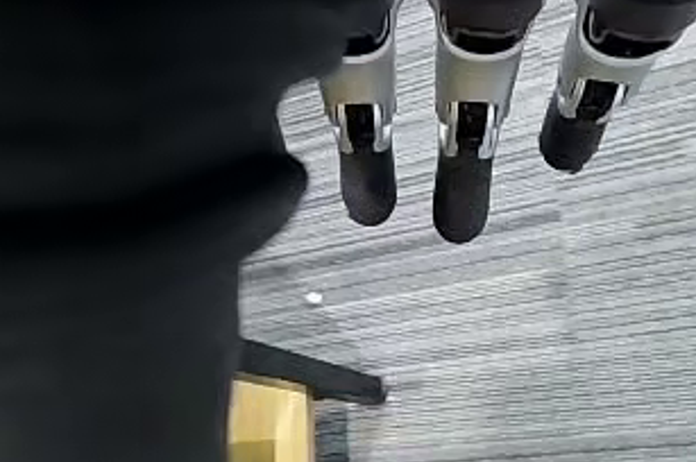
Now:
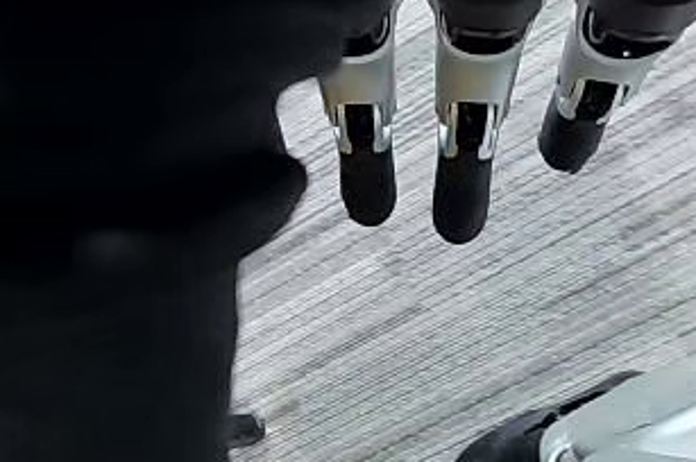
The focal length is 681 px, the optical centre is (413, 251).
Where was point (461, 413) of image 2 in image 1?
[580, 454]
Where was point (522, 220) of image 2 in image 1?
out of view
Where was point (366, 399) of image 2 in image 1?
[490, 405]
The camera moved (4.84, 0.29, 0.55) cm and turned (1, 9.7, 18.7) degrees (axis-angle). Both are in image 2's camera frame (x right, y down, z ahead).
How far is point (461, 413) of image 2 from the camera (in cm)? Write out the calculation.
Same point in image 1: (580, 454)
Lens distortion: small
Corrected for the turn = (580, 454) rotated by (-1, -9.7, -18.7) degrees = (520, 416)
Parallax in x = 520 - 461 = 59 px
Pixels from centre = 520 - 413 = 107 px
Depth = (focal length × move right - pixels from centre × move ahead) / parallax = (681 × 4.84 - 107 × 0.55) / 59 = (3296.04 - 58.85) / 59 = 3237.19 / 59 = 54.9 cm
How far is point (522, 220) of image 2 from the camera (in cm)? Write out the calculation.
Same point in image 1: out of view, so can't triangulate
Estimated depth ≈ 55.2 cm
